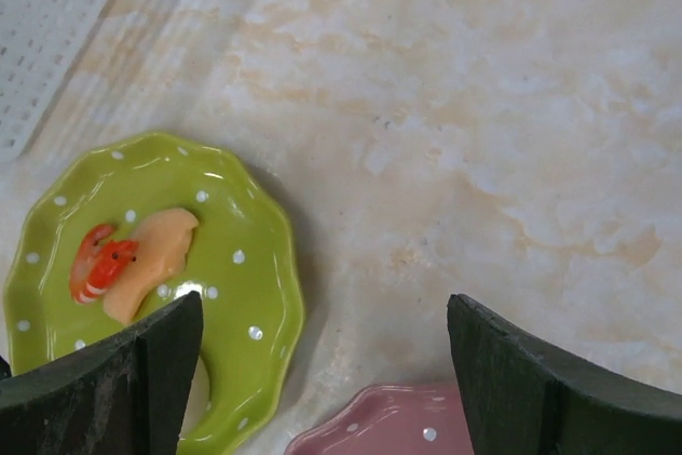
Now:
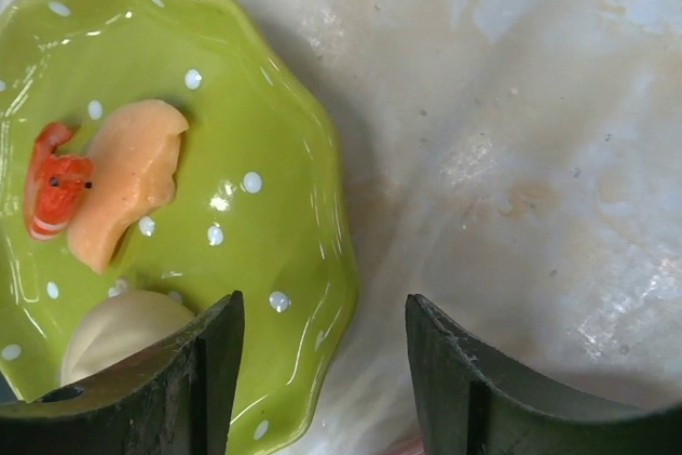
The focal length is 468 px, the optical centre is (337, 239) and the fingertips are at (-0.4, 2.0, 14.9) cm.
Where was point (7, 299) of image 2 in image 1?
[41, 356]
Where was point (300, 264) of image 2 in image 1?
[268, 306]
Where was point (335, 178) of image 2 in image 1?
[291, 250]
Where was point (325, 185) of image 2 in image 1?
[285, 254]
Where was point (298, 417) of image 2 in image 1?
[266, 412]
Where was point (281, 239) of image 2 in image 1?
[255, 291]
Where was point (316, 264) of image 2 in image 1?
[279, 305]
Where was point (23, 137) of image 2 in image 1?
[72, 235]
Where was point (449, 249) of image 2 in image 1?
[360, 291]
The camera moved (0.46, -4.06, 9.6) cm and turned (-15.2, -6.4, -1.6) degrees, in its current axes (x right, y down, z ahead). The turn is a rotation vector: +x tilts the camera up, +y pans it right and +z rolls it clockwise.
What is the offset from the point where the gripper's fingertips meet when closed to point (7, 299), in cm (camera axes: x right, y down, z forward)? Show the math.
Match in image 1: (41, 356)
Lens distortion: small
With the camera's turn undone = (41, 356) rotated by (15.2, 6.4, 1.6) degrees = (115, 219)
Shift in x = 115 - 7 = 108 px
Pixels from centre = 115 - 337 = -222 px
Depth = (focal length * move right - pixels from centre * move ahead) / shift = (468 * 0.46 - (-222) * 9.6) / 108 = (215.28 - (-2131.2)) / 108 = 2346.48 / 108 = 21.7 cm
Right of the camera ~ -15.5 cm
Down from the camera ~ 2.8 cm
From the fingertips = (right, down, depth) - fingertips = (-15.5, 2.8, 21.7) - (-0.4, 2.0, 14.9) = (-15.1, 0.8, 6.8) cm
Is that point where the fingertips would close? no
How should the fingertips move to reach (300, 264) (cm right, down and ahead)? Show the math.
Match in image 1: (268, 306)
Lens distortion: small
With the camera's turn undone = (268, 306) rotated by (15.2, 6.4, 1.6) degrees = (321, 180)
Shift in y = 180 - 264 = -84 px
Pixels from centre = 180 - 239 = -59 px
Depth = (focal length * move down - pixels from centre * move ahead) / shift = (468 * (-4.06) - (-59) * 9.6) / (-84) = (-1900.08 - (-566.4)) / (-84) = -1333.68 / (-84) = 15.9 cm
Right of the camera = (x - centre x) * depth / focal length = (300 - 337) * 15.9 / 468 = -1.3 cm
Down from the camera = (y - centre y) * depth / focal length = (264 - 239) * 15.9 / 468 = 0.8 cm
From the fingertips = (right, down, depth) - fingertips = (-1.3, 0.8, 15.9) - (-0.4, 2.0, 14.9) = (-0.9, -1.2, 1.0) cm
Is that point where the fingertips would close? no
